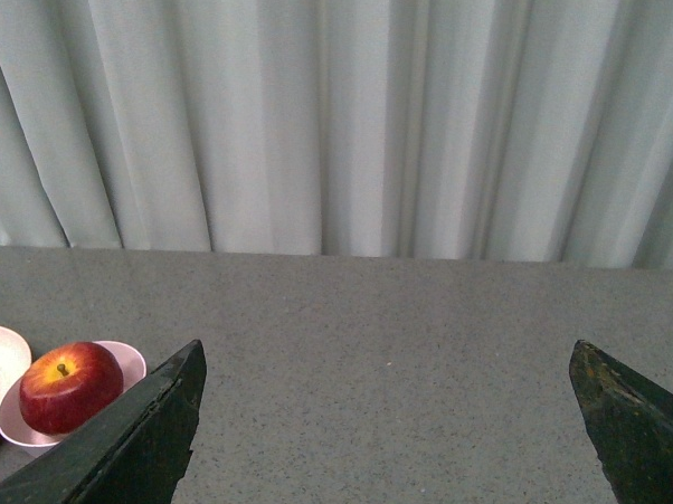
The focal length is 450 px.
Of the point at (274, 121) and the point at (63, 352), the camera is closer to the point at (63, 352).
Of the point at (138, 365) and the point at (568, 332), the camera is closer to the point at (138, 365).
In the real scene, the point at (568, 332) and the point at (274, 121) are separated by 18.1 inches, point to point.
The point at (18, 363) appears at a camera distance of 19.0 inches.
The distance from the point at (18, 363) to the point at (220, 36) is 17.3 inches.
